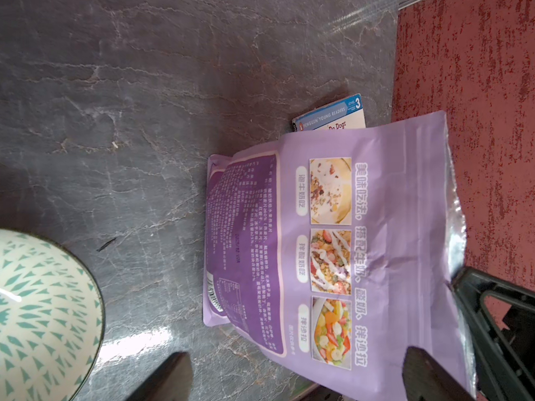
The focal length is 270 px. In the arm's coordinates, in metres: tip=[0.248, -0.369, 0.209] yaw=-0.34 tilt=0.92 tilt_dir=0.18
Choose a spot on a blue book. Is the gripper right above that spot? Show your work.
Blue book: at (332, 116)
Going straight down, the gripper lands at: (117, 264)
Offset right in the image ≈ 0.279 m
Offset up in the image ≈ 0.162 m
Image right, in the arm's axes = (cos(yaw), sin(yaw)) = (cos(-0.34), sin(-0.34)) = (0.943, -0.333)
Image up, in the arm's axes = (-sin(yaw), cos(yaw)) = (0.333, 0.943)
Move = offset right · image right + offset up · image up = 0.279 · (0.943, -0.333) + 0.162 · (0.333, 0.943) = (0.317, 0.060) m
Goal = tip + move = (0.248, -0.369) + (0.317, 0.060) = (0.565, -0.309) m
Distance to move = √(0.317² + 0.060²) = 0.323 m
Lined up (within 0.02 m)? 0.323 ≥ 0.02, so no
